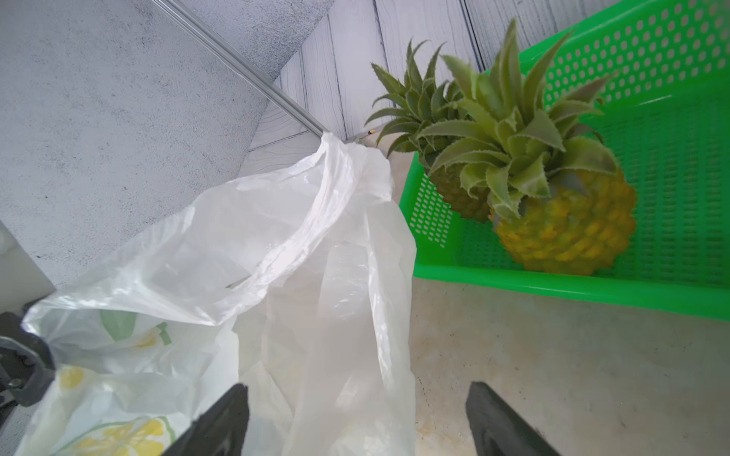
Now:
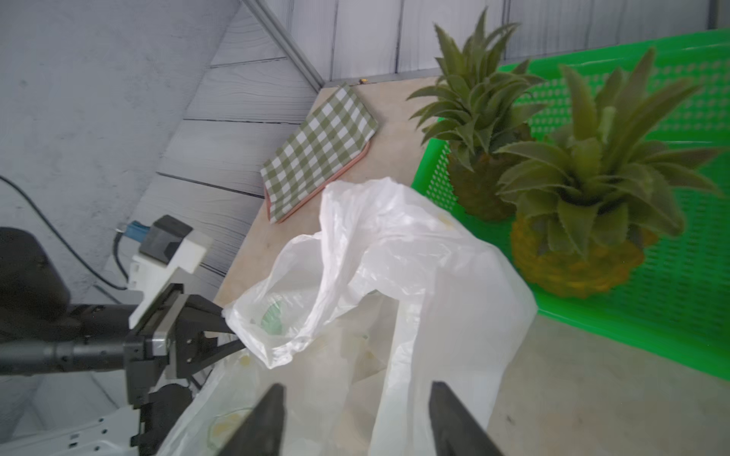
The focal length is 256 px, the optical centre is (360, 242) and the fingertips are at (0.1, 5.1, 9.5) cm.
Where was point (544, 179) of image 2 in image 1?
[463, 150]
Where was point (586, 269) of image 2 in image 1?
[556, 233]
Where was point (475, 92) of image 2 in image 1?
[410, 100]
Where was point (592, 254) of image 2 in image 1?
[547, 213]
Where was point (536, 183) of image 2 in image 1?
[456, 155]
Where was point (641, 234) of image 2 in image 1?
[581, 177]
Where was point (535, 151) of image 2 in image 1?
[446, 128]
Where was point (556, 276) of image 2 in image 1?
[539, 252]
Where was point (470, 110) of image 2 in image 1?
[419, 119]
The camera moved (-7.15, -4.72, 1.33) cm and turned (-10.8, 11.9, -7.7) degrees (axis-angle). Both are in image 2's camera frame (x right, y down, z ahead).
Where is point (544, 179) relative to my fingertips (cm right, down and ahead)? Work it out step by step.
In image 1: (463, 150)
Lens distortion: small
Without the rotation = (463, 150) rotated by (10.8, -11.9, 7.7) degrees = (426, 111)
Parallax in x = 426 - 544 = -118 px
Pixels from centre = 426 - 360 = 66 px
Depth = (focal length * move right - pixels from centre * move ahead) / parallax = (256 * (-7.15) - 66 * 1.33) / (-118) = (-1830.4 - 87.78) / (-118) = -1918.18 / (-118) = 16.3 cm
Right of the camera ~ 11.7 cm
Down from the camera ~ -3.8 cm
Offset = (right, down, depth) - fingertips = (11.7, -3.8, 16.3) - (0.1, 5.1, 9.5) = (11.6, -8.9, 6.8) cm
Between the fingers? no
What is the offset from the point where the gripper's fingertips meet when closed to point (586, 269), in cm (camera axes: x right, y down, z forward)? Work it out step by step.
In image 1: (556, 233)
Lens distortion: small
Without the rotation = (556, 233) rotated by (10.8, -11.9, 7.7) degrees = (487, 208)
Parallax in x = 487 - 586 = -99 px
Pixels from centre = 487 - 360 = 127 px
Depth = (focal length * move right - pixels from centre * move ahead) / parallax = (256 * (-7.15) - 127 * 1.33) / (-99) = (-1830.4 - 168.91) / (-99) = -1999.31 / (-99) = 20.2 cm
Right of the camera = (x - centre x) * depth / focal length = (586 - 360) * 20.2 / 256 = 17.8 cm
Down from the camera = (y - centre y) * depth / focal length = (269 - 242) * 20.2 / 256 = 2.1 cm
Offset = (right, down, depth) - fingertips = (17.8, 2.1, 20.2) - (0.1, 5.1, 9.5) = (17.7, -3.0, 10.7) cm
Between the fingers? no
